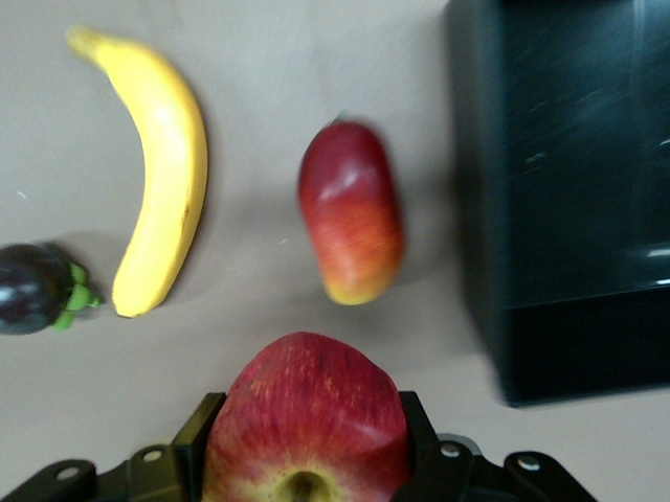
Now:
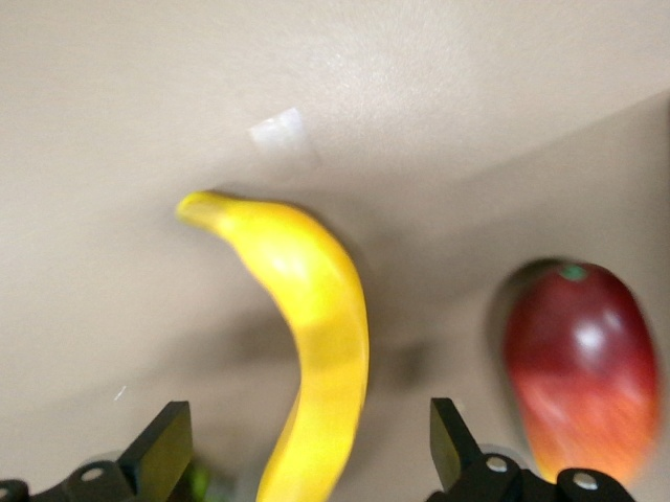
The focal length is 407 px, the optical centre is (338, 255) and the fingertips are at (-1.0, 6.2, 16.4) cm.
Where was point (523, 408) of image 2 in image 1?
[312, 233]
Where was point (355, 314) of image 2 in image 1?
[188, 138]
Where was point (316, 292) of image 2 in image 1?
[159, 114]
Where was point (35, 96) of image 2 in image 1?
out of view
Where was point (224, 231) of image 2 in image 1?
[97, 54]
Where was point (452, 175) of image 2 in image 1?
[279, 46]
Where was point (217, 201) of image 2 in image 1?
[93, 30]
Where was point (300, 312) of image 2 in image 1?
[148, 130]
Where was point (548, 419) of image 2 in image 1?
[323, 235]
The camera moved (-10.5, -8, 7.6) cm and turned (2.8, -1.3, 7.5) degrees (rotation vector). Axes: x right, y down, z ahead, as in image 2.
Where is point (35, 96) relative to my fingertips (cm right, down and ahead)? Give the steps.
Match in image 1: out of view, so can't triangulate
Depth ≈ 17.7 cm
Right of the camera = (x − centre x) × depth ÷ focal length = (35 − 338) × 17.7 ÷ 407 = -13.2 cm
Down from the camera = (y − centre y) × depth ÷ focal length = (96 − 255) × 17.7 ÷ 407 = -6.9 cm
Offset = (right, down, depth) − fingertips = (-13.2, -6.9, 17.7) − (-1.0, 6.2, 16.4) = (-12.2, -13.1, 1.3) cm
Between the fingers? no
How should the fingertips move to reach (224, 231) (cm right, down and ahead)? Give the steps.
Match in image 1: (97, 54)
Lens distortion: small
Without the rotation = (97, 54) rotated by (-2.8, 1.3, -7.5) degrees = (92, 112)
Disparity in x = 92 − 224 = -132 px
Pixels from centre = 92 − 338 = -246 px
Depth = (focal length × move right − pixels from centre × move ahead) ÷ disparity = (407 × (-10.5) − (-246) × 7.6) ÷ (-132) = (-4273.5 − (-1869.6)) ÷ (-132) = -2403.9 ÷ (-132) = 18.2 cm
Right of the camera = (x − centre x) × depth ÷ focal length = (224 − 338) × 18.2 ÷ 407 = -5.1 cm
Down from the camera = (y − centre y) × depth ÷ focal length = (231 − 255) × 18.2 ÷ 407 = -1.1 cm
Offset = (right, down, depth) − fingertips = (-5.1, -1.1, 18.2) − (-1.0, 6.2, 16.4) = (-4.1, -7.3, 1.8) cm
Between the fingers? no
